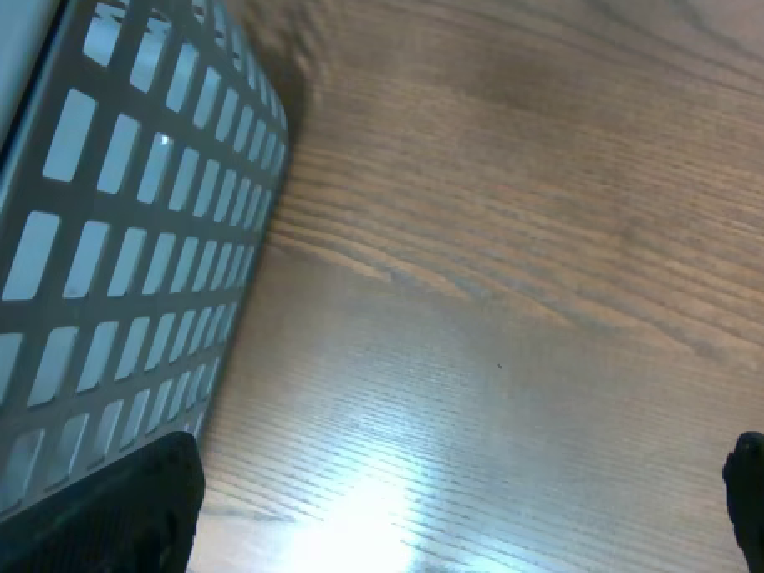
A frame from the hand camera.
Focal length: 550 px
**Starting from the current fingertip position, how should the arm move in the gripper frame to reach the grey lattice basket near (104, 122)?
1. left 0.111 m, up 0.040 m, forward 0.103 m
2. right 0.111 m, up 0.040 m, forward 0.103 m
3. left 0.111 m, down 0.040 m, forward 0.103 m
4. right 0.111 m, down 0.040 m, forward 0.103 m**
1. left 0.111 m, up 0.040 m, forward 0.103 m

